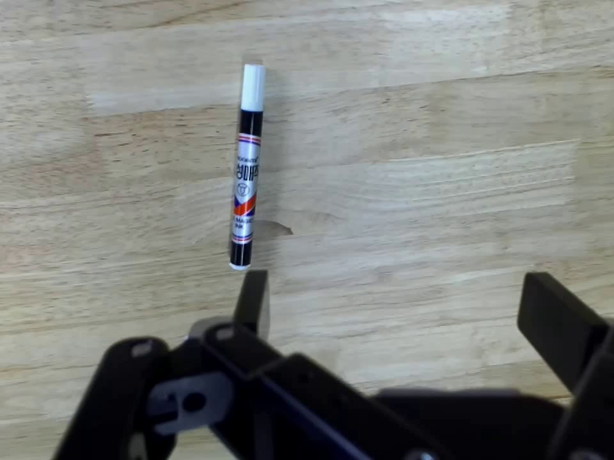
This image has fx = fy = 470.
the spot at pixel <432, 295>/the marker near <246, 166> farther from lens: the spot at pixel <432, 295>
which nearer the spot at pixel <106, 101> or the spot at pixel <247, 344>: the spot at pixel <247, 344>
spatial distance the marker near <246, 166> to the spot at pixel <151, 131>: 7.0 centimetres
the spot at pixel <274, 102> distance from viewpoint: 32.1 centimetres
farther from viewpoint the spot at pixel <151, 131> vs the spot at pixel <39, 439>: the spot at pixel <39, 439>
